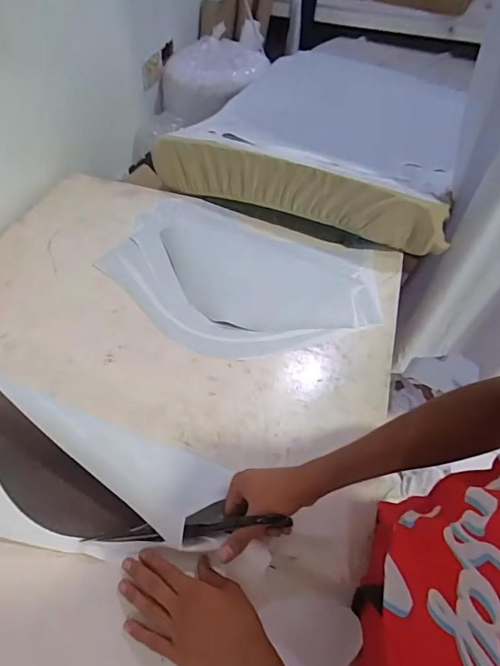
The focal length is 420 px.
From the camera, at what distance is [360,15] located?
1684mm

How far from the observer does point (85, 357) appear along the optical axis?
0.659 meters

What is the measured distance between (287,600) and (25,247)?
0.773m

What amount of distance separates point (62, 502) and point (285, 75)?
1352 mm

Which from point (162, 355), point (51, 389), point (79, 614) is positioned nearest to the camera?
point (79, 614)

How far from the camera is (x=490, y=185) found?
790 millimetres

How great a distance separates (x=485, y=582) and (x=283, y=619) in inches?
10.24

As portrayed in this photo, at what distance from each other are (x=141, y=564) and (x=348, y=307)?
0.526 meters

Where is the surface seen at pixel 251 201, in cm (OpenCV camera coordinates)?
(0.2, -27.9, 89.5)

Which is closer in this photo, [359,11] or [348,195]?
[348,195]

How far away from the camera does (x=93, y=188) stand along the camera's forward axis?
3.117ft

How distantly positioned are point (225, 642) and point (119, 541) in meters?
0.168

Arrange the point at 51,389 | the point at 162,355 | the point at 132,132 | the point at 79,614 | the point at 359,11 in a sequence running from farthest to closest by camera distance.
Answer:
1. the point at 359,11
2. the point at 132,132
3. the point at 162,355
4. the point at 51,389
5. the point at 79,614

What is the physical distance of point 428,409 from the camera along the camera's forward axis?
1.523 feet

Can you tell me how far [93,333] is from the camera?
689 millimetres

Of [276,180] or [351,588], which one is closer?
[351,588]

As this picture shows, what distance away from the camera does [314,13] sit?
1.752 metres

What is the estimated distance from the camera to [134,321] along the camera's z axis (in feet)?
2.344

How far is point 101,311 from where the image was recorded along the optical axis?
723 millimetres

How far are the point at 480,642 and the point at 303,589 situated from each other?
247 mm

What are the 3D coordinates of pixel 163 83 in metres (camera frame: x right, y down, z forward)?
(-0.262, -0.749, 1.252)

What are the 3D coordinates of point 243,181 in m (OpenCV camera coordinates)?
(-0.015, -0.313, 0.872)

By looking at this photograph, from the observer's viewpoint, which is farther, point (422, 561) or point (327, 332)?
point (327, 332)
